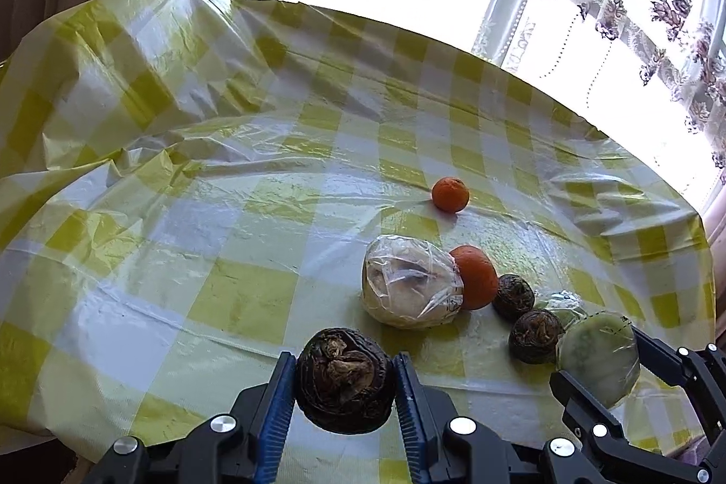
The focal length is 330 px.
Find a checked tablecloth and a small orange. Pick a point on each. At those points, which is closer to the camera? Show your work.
Checked tablecloth: at (142, 246), depth ≈ 19.3 cm
Small orange: at (451, 195), depth ≈ 31.2 cm
Comparison: 19.3 < 31.2
Closer to the camera: checked tablecloth
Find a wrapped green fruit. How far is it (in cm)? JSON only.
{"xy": [598, 358], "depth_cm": 14.3}
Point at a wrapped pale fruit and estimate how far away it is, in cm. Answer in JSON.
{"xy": [412, 281], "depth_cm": 19.4}
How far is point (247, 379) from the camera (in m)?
0.155
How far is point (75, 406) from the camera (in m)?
0.098
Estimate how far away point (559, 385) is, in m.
0.144
